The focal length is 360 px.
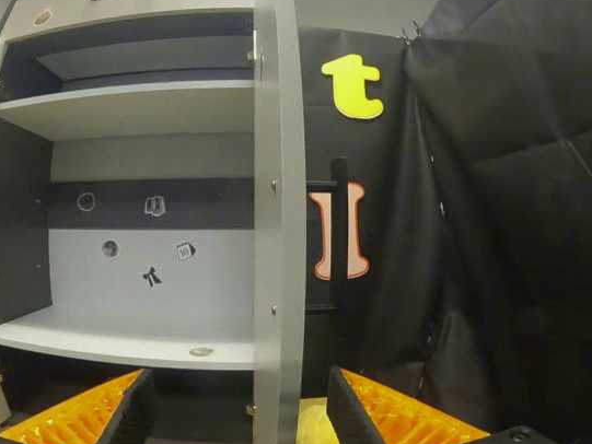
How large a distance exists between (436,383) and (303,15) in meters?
1.40

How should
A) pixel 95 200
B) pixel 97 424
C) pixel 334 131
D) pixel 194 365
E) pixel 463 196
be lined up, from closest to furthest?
pixel 97 424
pixel 194 365
pixel 95 200
pixel 463 196
pixel 334 131

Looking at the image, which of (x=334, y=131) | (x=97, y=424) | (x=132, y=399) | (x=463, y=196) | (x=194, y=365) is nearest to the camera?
(x=97, y=424)

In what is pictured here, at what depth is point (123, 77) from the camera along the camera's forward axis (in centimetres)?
63.2

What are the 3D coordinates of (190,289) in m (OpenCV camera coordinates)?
(-0.207, 0.153, 0.668)

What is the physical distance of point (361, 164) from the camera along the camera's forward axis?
1.00 metres

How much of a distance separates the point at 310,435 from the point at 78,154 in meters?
0.79

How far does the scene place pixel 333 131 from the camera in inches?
39.53

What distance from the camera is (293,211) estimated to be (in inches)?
7.41

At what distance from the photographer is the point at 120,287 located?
64.3cm

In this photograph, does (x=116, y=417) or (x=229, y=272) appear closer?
(x=116, y=417)

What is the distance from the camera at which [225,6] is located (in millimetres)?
418

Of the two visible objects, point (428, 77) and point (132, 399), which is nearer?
point (132, 399)

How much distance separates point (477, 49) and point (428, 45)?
29.2 centimetres

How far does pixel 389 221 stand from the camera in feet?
3.28

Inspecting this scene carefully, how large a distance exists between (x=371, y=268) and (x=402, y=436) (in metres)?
0.92

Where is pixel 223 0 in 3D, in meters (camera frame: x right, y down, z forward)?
(-0.091, -0.373, 0.418)

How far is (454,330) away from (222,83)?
896 millimetres

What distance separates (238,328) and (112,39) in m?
0.63

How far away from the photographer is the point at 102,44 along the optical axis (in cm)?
47.2

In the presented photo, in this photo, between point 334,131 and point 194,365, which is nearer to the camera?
point 194,365

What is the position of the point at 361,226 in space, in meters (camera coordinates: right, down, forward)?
(0.187, 0.015, 0.988)

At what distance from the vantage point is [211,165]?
67.9cm
